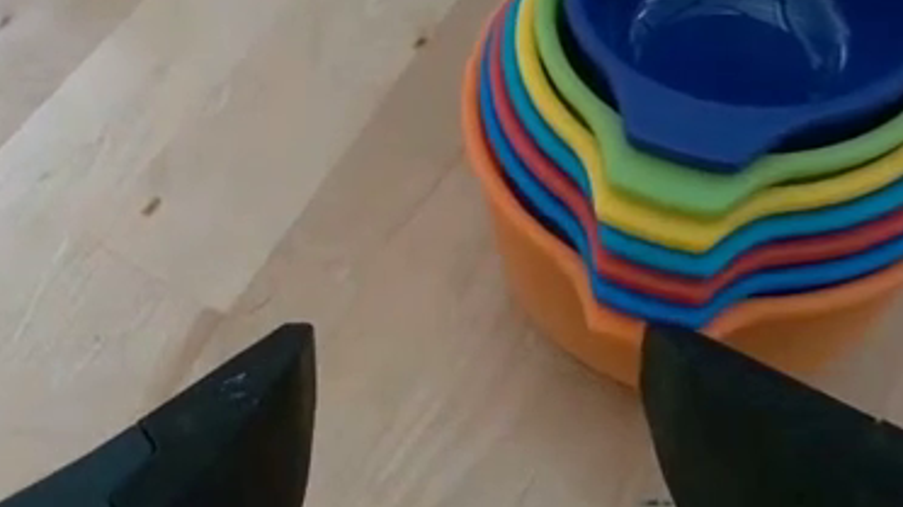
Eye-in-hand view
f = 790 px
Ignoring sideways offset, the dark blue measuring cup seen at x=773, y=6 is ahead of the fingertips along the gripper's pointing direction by 3.5 cm.
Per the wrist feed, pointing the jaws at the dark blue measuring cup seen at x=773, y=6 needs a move up.
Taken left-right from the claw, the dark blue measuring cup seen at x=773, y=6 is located 4.9 cm to the right.
